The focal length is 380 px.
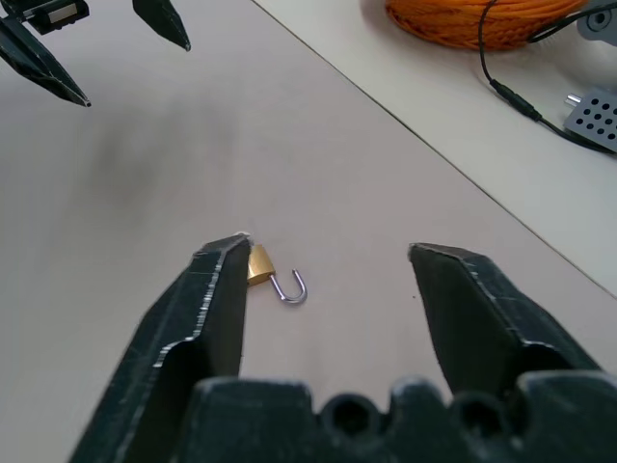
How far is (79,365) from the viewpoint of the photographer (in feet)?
0.663

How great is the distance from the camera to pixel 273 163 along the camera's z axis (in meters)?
0.309

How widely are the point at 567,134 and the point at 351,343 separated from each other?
30.4 centimetres

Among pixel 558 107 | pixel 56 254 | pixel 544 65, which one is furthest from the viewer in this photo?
pixel 544 65

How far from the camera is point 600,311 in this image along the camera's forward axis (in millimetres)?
248

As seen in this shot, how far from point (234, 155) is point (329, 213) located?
0.309ft

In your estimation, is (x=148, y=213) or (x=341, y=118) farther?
(x=341, y=118)

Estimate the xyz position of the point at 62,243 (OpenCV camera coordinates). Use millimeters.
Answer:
(-160, 8, 248)

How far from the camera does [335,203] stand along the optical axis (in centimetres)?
28.8

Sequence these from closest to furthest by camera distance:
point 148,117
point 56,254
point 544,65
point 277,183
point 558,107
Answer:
point 56,254, point 277,183, point 148,117, point 558,107, point 544,65

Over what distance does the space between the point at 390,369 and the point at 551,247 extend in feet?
0.536

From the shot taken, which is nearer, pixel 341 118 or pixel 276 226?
pixel 276 226

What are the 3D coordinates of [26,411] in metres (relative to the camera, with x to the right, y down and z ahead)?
(-0.139, 0.089, 0.187)

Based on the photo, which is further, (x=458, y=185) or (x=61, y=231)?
(x=458, y=185)

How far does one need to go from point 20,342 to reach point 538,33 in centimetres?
51.5

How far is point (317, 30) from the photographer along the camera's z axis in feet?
1.466

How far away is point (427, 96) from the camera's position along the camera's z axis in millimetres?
381

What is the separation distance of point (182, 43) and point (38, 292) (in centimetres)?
18.5

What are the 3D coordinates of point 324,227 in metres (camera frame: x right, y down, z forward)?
(0.014, -0.003, 0.273)

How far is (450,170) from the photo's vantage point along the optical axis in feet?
1.049

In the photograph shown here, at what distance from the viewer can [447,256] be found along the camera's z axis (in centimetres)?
8.2

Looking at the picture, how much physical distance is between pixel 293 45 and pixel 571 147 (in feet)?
0.986

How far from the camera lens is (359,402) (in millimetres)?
58
